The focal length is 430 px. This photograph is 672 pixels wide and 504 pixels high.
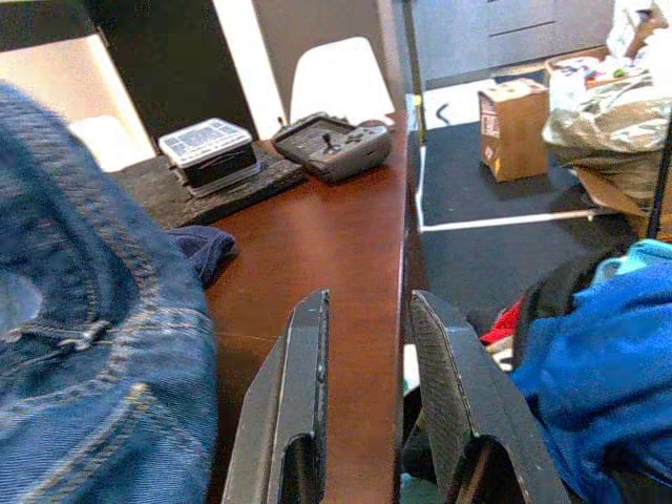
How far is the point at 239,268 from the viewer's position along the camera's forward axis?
35.6 cm

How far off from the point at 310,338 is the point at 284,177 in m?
0.424

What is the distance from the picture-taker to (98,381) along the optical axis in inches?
7.25

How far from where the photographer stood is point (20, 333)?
0.253 metres

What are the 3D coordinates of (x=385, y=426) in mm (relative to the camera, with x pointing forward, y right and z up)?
(201, 24, -85)

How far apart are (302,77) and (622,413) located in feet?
3.963

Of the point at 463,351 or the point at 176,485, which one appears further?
the point at 176,485

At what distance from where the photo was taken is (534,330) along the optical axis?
29.6 cm

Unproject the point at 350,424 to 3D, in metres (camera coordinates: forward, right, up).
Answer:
(0.206, 0.007, -0.086)

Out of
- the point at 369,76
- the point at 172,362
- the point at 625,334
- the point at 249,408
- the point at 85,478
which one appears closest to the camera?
the point at 249,408

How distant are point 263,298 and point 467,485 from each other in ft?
0.819

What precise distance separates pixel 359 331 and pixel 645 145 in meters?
1.198

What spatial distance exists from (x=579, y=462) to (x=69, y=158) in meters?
0.329

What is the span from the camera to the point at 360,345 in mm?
248

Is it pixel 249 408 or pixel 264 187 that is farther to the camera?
pixel 264 187

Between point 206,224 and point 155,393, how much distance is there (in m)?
0.314

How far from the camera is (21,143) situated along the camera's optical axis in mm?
228

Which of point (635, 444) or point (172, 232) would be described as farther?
point (172, 232)

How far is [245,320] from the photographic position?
0.953ft

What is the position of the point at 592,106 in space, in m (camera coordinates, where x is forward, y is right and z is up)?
(1.272, 0.768, 0.418)

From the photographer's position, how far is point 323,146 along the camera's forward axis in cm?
50.8

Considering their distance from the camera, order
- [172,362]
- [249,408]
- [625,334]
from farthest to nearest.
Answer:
[625,334], [172,362], [249,408]

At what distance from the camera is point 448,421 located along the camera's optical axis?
0.252 feet
